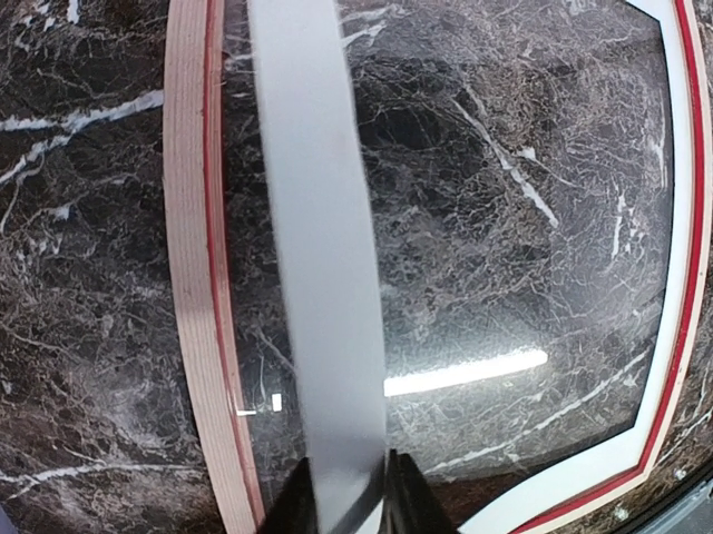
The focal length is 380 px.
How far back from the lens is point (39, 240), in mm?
The camera is 135mm from point (39, 240).
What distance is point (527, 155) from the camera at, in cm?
Around 16.9cm.
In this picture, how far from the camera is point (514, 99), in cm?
About 16.3cm.
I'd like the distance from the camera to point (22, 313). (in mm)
It's 139mm away.
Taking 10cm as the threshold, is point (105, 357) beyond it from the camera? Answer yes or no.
Yes
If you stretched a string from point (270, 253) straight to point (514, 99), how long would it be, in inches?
approx 5.4in
